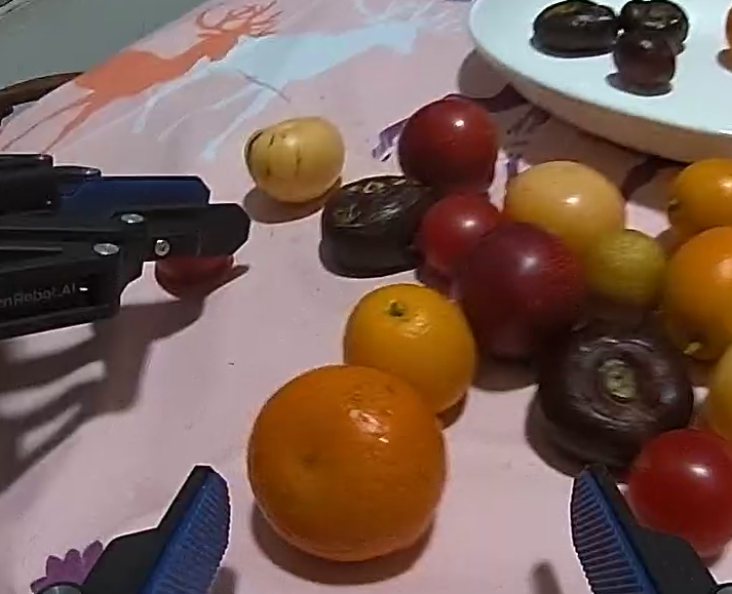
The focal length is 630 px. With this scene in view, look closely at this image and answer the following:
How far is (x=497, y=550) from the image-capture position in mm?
139

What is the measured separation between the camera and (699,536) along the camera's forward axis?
11.4cm

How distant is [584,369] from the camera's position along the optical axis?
152 millimetres

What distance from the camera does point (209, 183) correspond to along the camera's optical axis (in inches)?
11.16

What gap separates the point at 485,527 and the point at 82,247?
0.405 ft

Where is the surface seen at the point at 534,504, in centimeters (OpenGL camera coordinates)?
(4.1, -5.1, -14.6)

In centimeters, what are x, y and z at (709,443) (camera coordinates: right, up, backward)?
(7.6, -3.2, -12.3)

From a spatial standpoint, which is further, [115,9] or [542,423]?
[115,9]

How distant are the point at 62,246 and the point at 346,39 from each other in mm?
286

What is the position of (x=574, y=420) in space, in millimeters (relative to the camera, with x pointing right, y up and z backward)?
(51, -30, -146)

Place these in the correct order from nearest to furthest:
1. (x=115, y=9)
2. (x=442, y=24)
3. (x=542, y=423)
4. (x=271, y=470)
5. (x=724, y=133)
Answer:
(x=271, y=470)
(x=542, y=423)
(x=724, y=133)
(x=442, y=24)
(x=115, y=9)

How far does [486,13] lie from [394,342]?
23.7 cm

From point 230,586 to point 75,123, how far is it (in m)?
0.327

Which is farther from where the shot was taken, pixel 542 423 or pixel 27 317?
pixel 542 423

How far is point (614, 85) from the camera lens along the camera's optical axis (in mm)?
282

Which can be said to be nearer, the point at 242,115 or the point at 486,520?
the point at 486,520

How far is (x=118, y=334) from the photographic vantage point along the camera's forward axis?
21.5cm

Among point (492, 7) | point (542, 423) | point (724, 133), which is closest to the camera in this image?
point (542, 423)

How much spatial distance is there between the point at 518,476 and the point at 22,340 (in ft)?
0.601

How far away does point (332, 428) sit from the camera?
0.128 metres

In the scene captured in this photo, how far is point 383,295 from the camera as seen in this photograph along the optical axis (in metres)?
0.164

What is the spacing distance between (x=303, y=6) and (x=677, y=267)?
376 millimetres

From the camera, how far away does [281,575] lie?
0.463 feet
